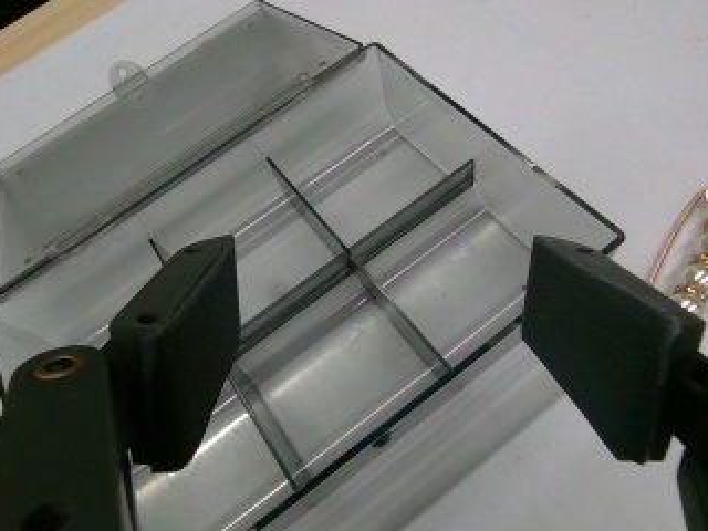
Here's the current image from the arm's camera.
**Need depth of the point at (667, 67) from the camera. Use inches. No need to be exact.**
Around 9 in.

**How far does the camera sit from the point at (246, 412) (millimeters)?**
Around 183 mm.

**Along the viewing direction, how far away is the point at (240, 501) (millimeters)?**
Around 169 mm.

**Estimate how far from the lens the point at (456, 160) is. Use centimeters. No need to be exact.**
Around 20 cm.

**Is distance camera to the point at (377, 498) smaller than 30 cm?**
Yep.

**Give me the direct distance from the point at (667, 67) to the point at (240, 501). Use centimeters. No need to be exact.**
Around 26 cm.

